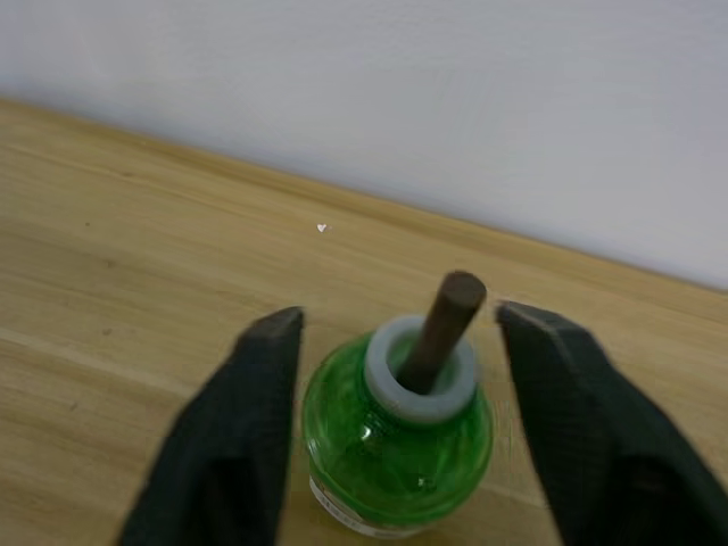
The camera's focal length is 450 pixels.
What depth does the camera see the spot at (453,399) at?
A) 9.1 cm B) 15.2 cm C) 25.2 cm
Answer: A
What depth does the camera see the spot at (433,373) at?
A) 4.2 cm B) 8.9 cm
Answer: B
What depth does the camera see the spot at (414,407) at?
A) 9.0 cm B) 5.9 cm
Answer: A
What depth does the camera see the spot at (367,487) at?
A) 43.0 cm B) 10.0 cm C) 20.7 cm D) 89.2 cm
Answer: B
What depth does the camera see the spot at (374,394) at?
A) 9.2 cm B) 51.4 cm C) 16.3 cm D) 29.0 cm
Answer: A
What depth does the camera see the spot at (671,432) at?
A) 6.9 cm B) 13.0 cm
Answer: A
